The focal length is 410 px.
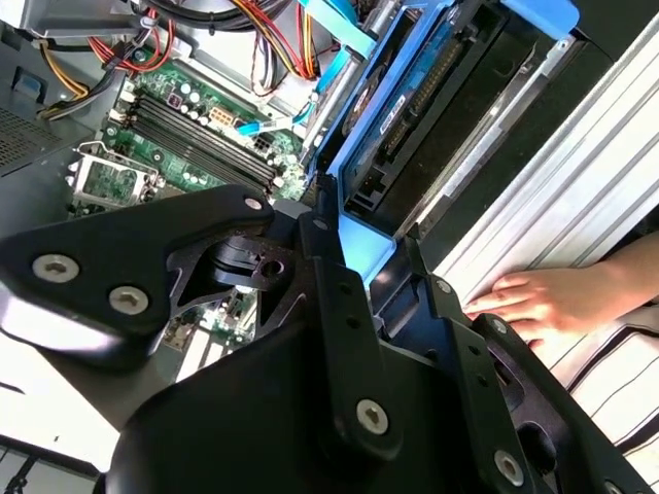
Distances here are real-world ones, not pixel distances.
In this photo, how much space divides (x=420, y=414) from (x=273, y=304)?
0.050 m

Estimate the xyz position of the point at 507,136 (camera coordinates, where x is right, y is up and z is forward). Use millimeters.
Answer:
(94, 57, 213)

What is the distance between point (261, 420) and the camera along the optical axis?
62 mm

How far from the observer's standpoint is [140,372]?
6.8 cm

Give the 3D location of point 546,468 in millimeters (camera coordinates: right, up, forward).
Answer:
(48, -50, 90)

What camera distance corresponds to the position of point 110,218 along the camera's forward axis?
0.265 ft

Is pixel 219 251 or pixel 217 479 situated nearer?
pixel 217 479

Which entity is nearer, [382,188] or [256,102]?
[382,188]

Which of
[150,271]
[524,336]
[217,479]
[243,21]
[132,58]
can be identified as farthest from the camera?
[524,336]

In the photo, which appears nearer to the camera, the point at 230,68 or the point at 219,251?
the point at 219,251

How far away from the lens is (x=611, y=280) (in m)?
0.427

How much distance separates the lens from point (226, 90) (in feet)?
1.163

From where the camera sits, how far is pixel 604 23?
0.187 meters

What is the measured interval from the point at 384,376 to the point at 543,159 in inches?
15.57

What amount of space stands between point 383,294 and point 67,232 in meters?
0.094

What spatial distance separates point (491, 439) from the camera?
0.236 feet

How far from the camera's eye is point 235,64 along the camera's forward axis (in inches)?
13.69

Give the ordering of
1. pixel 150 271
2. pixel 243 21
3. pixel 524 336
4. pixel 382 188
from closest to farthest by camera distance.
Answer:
1. pixel 150 271
2. pixel 382 188
3. pixel 243 21
4. pixel 524 336

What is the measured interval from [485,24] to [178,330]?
40.9 centimetres

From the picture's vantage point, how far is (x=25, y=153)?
295mm

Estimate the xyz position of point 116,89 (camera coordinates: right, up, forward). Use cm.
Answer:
(-18.3, 13.5, 34.9)

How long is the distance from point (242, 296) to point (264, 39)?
258 mm

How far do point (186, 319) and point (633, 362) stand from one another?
54.2 cm
